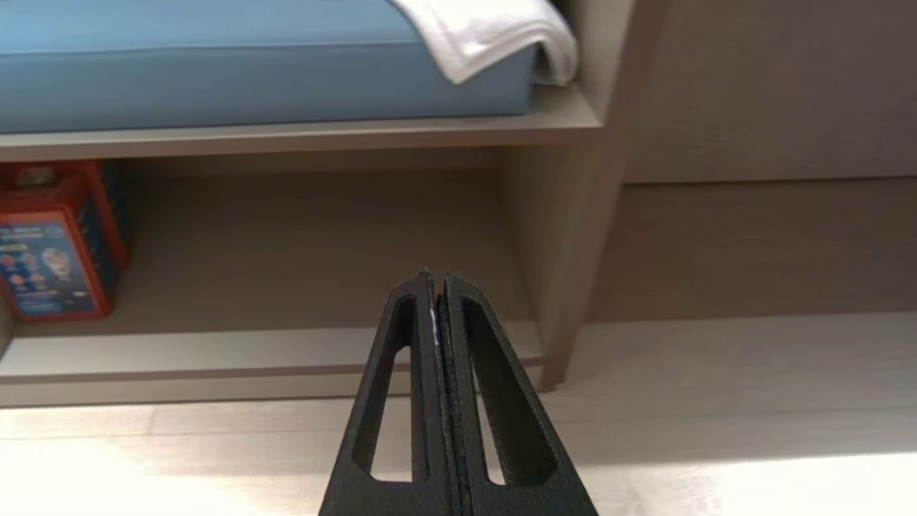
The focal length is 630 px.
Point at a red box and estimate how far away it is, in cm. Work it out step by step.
Position in the image: (33, 223)
Edges: (23, 189), (67, 319)
Span in the image = sqrt((67 - 23)^2 + (319 - 189)^2) = 137 px
Actual span ≈ 19.4 cm
Depth = focal length * actual span / span in the image = 630 * 19.4 / 137 = 89.2 cm
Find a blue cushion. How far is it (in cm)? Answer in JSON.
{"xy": [161, 46], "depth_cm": 60.0}
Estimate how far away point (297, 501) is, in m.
0.81
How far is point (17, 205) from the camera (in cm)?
83.0
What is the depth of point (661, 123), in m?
1.20
